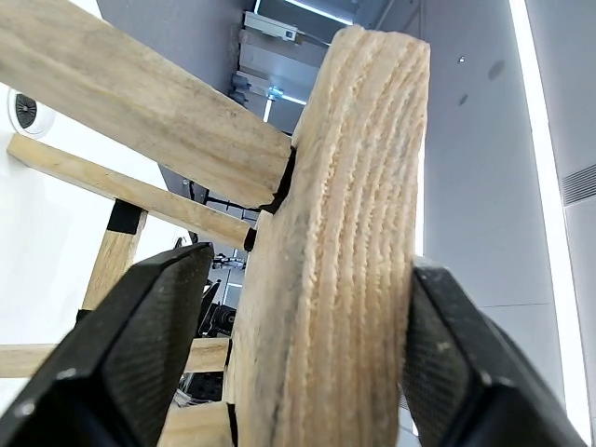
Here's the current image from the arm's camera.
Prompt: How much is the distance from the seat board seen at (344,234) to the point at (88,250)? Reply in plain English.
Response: I get 0.439 m.

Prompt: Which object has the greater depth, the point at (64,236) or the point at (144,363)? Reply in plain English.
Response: The more distant is the point at (64,236).

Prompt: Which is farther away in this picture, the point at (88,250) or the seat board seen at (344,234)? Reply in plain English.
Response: The point at (88,250) is further away.

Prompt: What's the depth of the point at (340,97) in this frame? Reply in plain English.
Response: I'd say 0.073 m.

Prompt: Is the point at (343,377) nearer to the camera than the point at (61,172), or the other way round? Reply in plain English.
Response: The point at (343,377) is closer.

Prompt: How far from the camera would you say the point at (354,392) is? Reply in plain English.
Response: The point at (354,392) sits about 0.062 m away.

